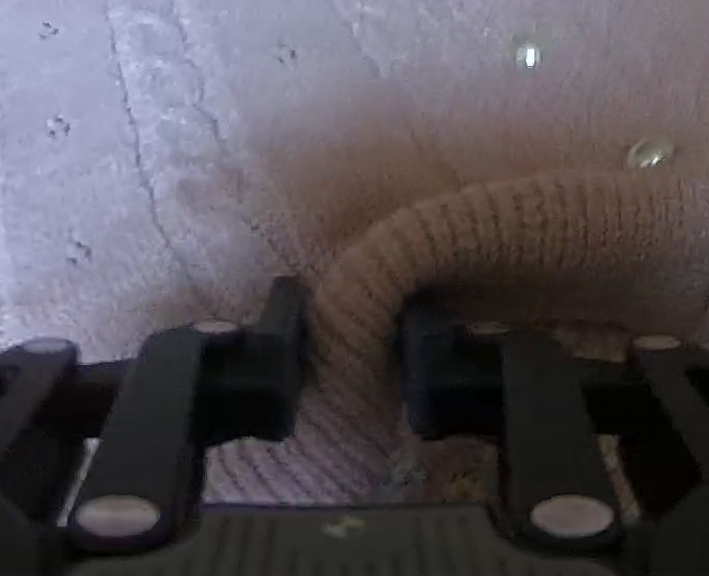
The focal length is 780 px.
Operator: what depth is the spot at x=610, y=280 at
Robot: The camera depth at the spot at x=610, y=280 is 146mm.
Operator: How much larger is the depth of the spot at x=609, y=313 than that of the spot at x=4, y=476?
Robot: The depth of the spot at x=609, y=313 minus the depth of the spot at x=4, y=476 comes out to 82mm.
Operator: Can you tell how far the spot at x=644, y=232 is from the camera?
Robot: The distance between the lens and the spot at x=644, y=232 is 142mm.
Operator: Now find how far the spot at x=4, y=476 is from the spot at x=322, y=536.
Robot: The 3D distance between the spot at x=322, y=536 and the spot at x=4, y=476 comes to 32mm.
Operator: Could you check which is nearer to the camera, the spot at x=502, y=33 or the spot at x=322, y=536?
Robot: Of the spot at x=502, y=33 and the spot at x=322, y=536, the lower depth value goes to the spot at x=322, y=536.
Operator: If I'm looking through this camera, how far away is the spot at x=581, y=229?
Robot: The camera sees the spot at x=581, y=229 at a depth of 140mm.
